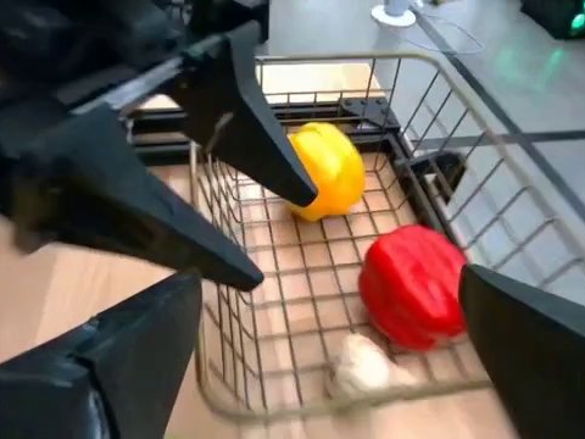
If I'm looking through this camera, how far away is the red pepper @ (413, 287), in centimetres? 27.5 cm or so.
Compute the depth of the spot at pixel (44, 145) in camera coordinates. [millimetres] I'd say 96 mm.
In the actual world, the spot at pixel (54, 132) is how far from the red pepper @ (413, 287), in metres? That's roughly 0.237 m.
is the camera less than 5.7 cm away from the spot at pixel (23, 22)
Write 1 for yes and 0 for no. 0
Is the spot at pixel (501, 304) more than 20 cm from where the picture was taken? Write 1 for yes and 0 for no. 0
